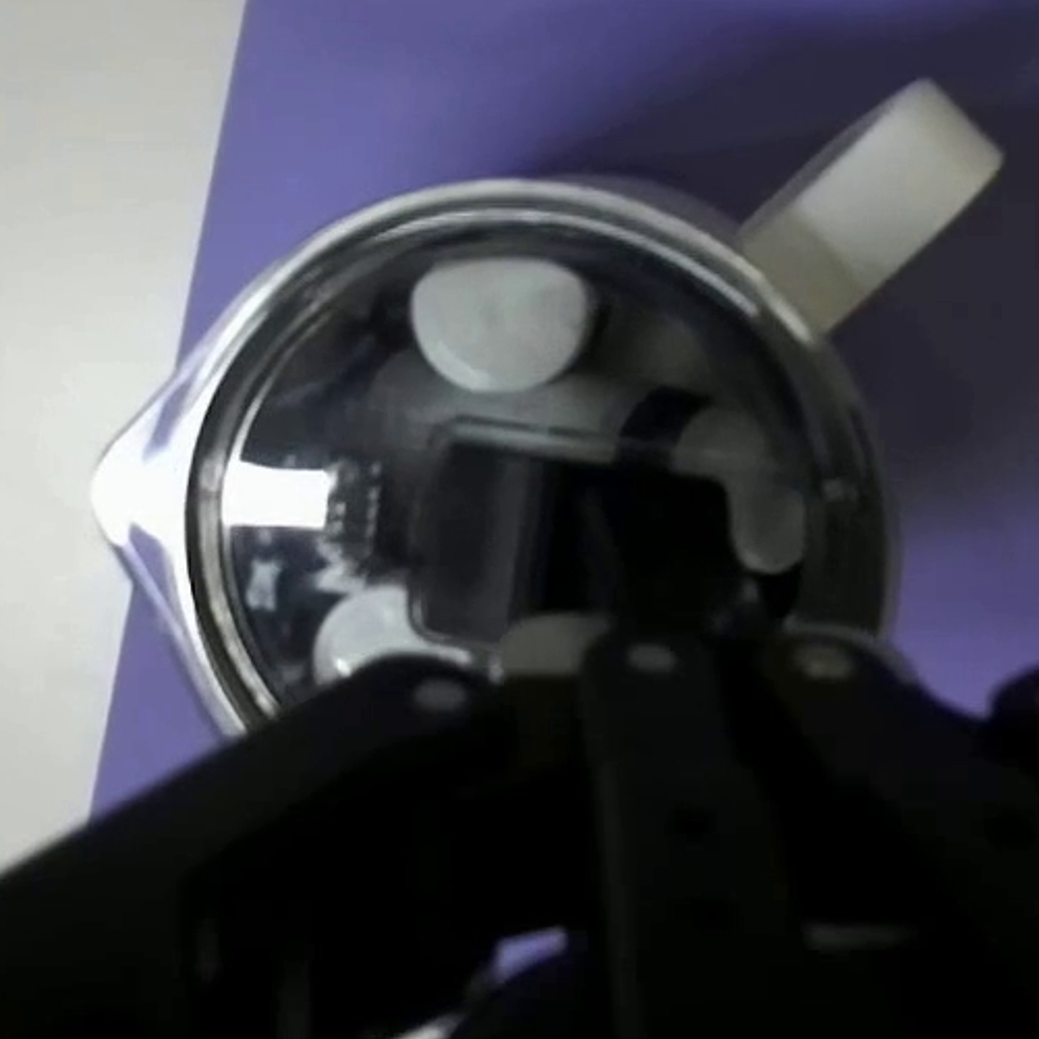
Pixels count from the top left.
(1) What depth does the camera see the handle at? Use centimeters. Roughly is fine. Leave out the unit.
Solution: 18
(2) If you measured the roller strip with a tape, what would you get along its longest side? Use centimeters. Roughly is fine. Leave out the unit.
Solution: Can't see any roller strip.
